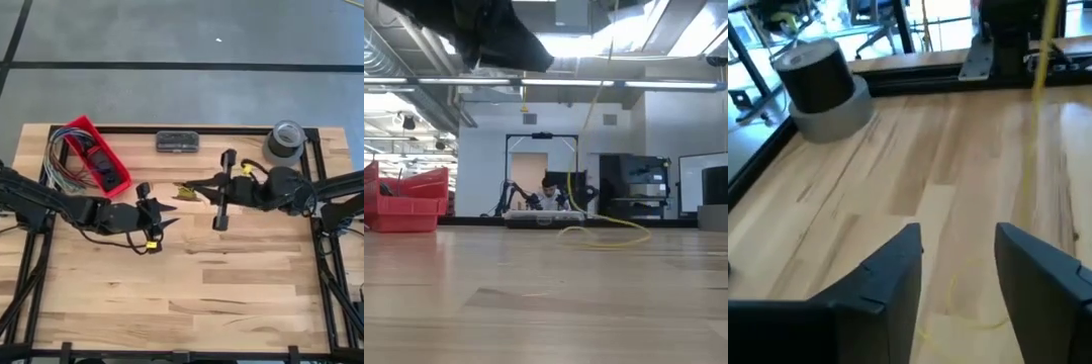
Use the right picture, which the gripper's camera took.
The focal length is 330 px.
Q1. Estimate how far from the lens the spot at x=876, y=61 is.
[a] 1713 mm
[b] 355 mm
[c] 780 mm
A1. c

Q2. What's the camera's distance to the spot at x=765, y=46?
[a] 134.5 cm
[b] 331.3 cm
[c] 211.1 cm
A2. b

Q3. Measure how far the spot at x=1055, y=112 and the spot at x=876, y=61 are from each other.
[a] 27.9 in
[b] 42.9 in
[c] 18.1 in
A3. c

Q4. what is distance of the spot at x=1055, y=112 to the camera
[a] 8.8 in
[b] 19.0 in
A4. b

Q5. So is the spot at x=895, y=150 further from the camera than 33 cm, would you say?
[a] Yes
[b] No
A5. a

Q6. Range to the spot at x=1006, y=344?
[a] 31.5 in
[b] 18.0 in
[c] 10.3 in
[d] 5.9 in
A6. c

